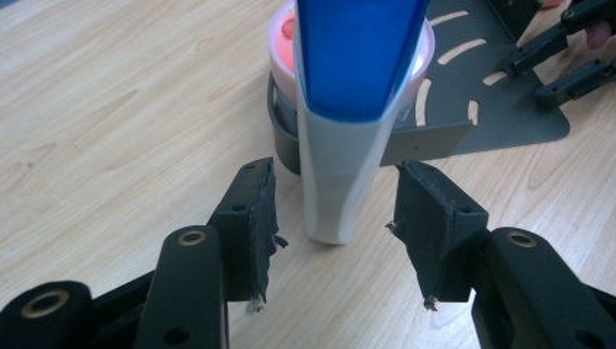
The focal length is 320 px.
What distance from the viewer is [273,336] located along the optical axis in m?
0.174

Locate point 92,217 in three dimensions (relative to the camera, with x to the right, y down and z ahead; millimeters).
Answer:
(-145, 29, 211)

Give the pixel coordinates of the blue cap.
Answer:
(358, 67)

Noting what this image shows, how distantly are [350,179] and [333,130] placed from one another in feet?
0.082

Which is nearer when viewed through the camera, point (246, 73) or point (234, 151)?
point (234, 151)

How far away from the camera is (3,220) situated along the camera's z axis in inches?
8.27

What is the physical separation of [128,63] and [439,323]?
1.025ft

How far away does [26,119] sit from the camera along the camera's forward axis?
0.250 m

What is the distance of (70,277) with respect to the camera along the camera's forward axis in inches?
7.58

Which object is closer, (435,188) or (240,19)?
(435,188)

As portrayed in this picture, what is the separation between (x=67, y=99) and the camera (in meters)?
0.259

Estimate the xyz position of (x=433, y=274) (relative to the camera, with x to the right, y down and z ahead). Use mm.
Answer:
(33, 26, 81)

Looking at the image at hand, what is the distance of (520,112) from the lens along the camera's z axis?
0.794 ft

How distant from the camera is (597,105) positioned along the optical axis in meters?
0.247

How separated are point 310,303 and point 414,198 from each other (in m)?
0.116

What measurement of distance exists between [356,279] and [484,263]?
0.400 ft

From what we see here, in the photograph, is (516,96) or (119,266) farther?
(516,96)

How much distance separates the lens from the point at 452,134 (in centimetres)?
19.9
